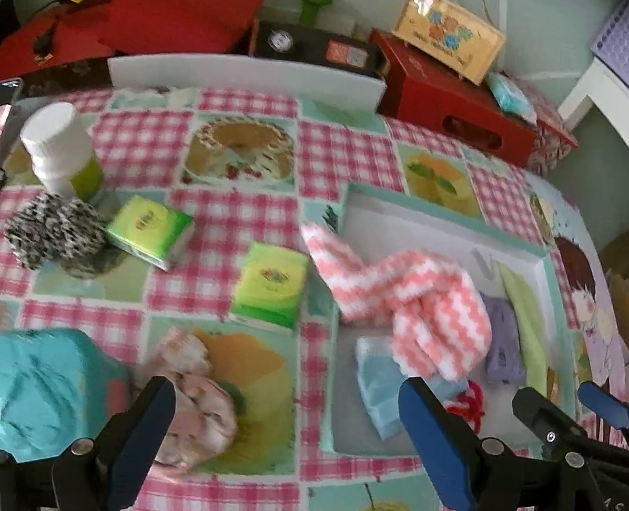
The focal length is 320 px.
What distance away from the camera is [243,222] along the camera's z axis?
285 mm

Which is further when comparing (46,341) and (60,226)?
(60,226)

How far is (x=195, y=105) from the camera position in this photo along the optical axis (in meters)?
0.347

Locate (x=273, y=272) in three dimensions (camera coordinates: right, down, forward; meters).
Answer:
(-0.030, 0.013, 0.239)

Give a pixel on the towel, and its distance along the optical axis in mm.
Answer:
[413,302], 245 mm

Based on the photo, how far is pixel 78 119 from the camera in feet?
0.628

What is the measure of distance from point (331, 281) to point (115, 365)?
0.156m

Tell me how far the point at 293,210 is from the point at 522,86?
73.4 cm

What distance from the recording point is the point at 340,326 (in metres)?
0.250

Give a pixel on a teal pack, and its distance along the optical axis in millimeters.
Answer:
[44, 391], 105 millimeters

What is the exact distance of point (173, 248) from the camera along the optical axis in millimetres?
237

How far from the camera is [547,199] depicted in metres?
0.468

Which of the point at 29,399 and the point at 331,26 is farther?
the point at 331,26

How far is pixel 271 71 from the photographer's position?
1.307ft

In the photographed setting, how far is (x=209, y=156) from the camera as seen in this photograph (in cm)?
31.5

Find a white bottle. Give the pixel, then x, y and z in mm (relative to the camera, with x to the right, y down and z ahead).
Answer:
[60,149], at (-192, -91, 184)

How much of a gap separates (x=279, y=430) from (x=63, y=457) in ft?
0.580

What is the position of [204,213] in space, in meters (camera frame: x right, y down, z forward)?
(-0.099, -0.040, 0.280)

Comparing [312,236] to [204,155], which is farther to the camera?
[204,155]

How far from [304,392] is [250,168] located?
221 mm

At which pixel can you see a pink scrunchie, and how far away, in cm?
(202,396), 18.7 cm
